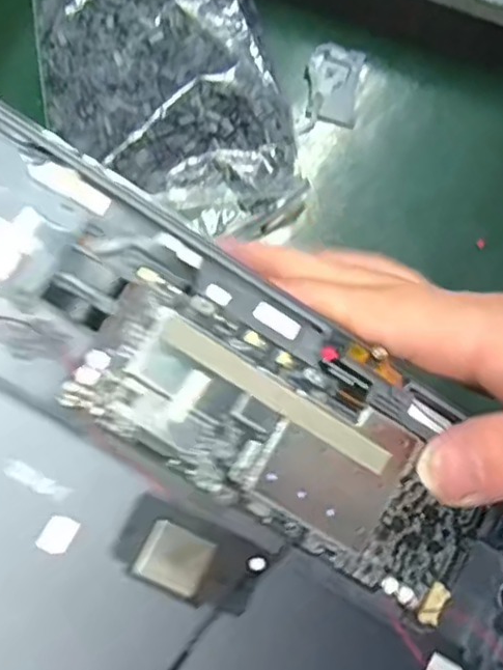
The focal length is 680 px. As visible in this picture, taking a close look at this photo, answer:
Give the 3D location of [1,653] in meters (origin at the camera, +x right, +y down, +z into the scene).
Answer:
(-0.065, 0.083, 0.184)

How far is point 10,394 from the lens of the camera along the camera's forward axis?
0.598ft

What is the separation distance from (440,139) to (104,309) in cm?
29.3

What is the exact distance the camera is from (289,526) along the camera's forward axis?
0.193 meters

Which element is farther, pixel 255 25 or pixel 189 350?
pixel 255 25

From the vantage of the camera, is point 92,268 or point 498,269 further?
point 498,269

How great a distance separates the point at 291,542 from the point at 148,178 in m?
0.261

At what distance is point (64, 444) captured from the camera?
186 millimetres

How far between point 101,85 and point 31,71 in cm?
4.8

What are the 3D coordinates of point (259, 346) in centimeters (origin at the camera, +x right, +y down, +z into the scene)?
(0.2, 0.3, 19.6)

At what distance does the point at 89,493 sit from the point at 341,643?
0.274 ft

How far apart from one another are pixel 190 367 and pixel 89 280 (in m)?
0.037

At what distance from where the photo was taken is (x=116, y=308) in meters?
0.189

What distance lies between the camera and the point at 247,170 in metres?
0.398

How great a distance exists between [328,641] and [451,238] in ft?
0.893

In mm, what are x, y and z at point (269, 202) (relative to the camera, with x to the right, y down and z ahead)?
(10, -78, 397)

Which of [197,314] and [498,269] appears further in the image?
[498,269]

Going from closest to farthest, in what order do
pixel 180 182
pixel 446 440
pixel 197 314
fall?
1. pixel 446 440
2. pixel 197 314
3. pixel 180 182

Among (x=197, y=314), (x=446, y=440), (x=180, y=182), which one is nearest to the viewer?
(x=446, y=440)

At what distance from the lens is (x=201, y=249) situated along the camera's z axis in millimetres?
197

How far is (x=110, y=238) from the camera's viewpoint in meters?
0.191

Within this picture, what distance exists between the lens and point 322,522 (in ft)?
0.639

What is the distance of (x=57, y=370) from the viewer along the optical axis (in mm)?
184
